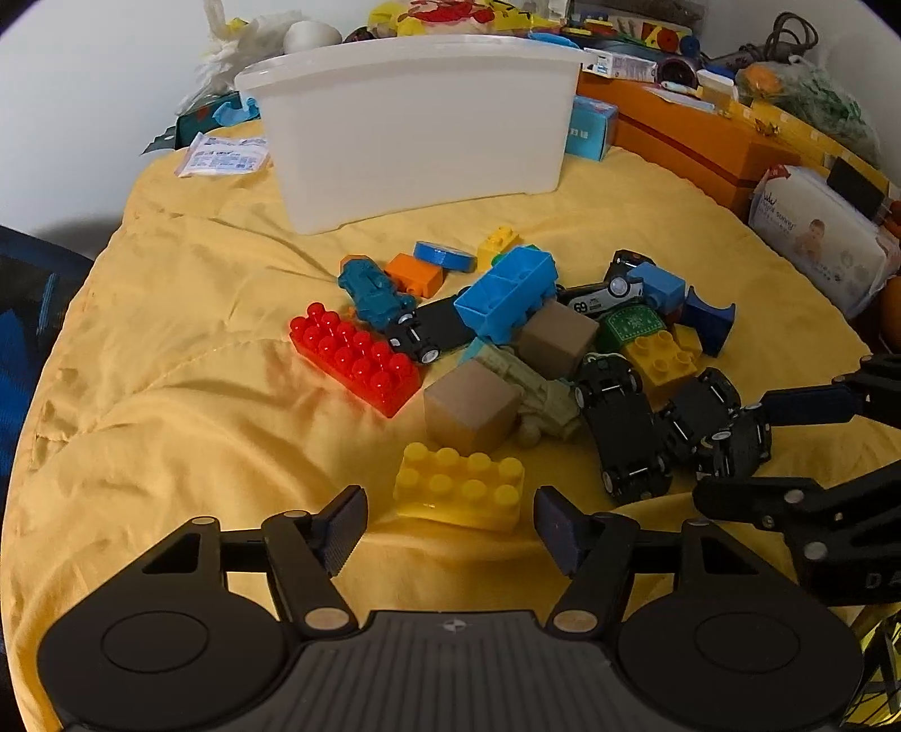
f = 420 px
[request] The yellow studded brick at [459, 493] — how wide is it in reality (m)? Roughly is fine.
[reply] roughly 0.03 m
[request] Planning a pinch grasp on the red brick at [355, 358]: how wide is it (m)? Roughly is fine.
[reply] roughly 0.03 m
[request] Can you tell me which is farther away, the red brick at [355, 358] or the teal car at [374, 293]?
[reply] the teal car
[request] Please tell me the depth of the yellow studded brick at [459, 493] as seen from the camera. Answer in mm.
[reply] roughly 152 mm
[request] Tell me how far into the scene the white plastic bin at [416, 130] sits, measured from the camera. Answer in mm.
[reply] roughly 257 mm
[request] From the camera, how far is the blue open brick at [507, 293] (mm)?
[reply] roughly 191 mm
